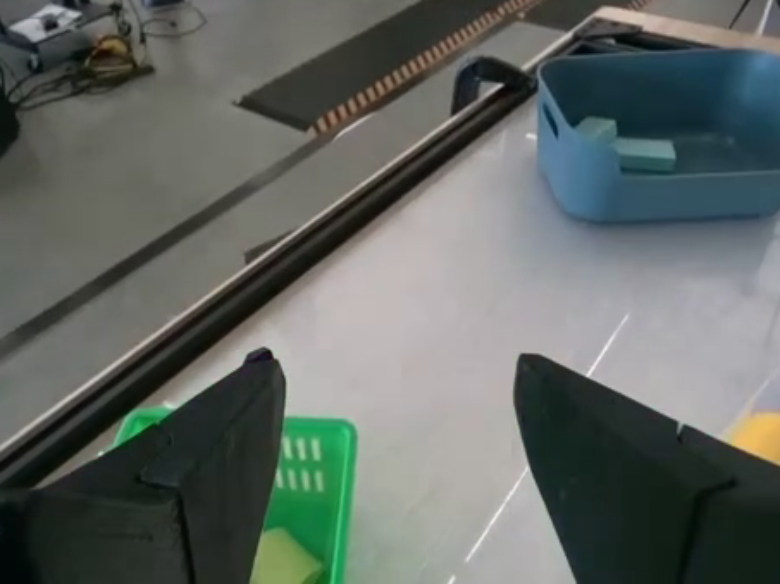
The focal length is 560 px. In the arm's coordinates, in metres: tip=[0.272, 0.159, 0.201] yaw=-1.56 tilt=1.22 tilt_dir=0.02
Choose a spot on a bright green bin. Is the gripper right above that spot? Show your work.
Bright green bin: at (314, 483)
Spot straight below the gripper: below the picture
Offset right in the picture ~ -0.037 m
Offset up in the picture ~ 0.083 m
Picture right, in the arm's axes = (cos(yaw), sin(yaw)) = (cos(-1.56), sin(-1.56)) = (0.011, -1.000)
Picture up, in the arm's axes = (-sin(yaw), cos(yaw)) = (1.000, 0.011)
Move = offset right * picture right + offset up * picture up = -0.037 * (0.011, -1.000) + 0.083 * (1.000, 0.011) = (0.083, 0.038) m
Target = tip + move = (0.272, 0.159) + (0.083, 0.038) = (0.355, 0.197) m
Length of the move = sqrt(0.083**2 + 0.038**2) = 0.091 m
Lined up (within 0.02 m)? 0.091 >= 0.02, so no
